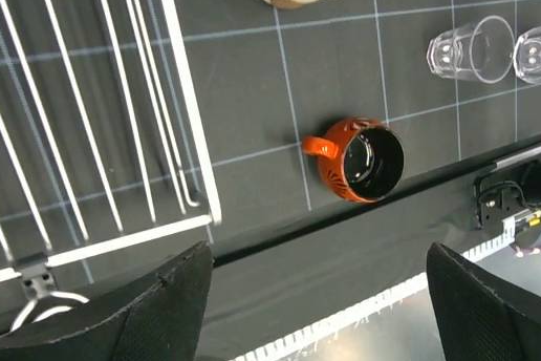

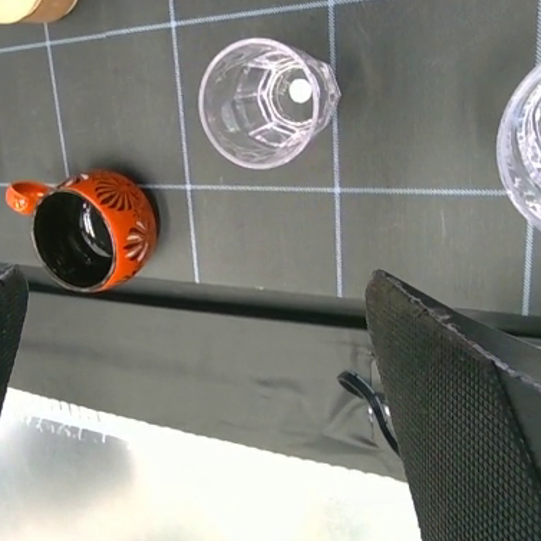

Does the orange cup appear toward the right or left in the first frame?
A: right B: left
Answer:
A
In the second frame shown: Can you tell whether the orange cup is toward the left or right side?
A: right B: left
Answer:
B
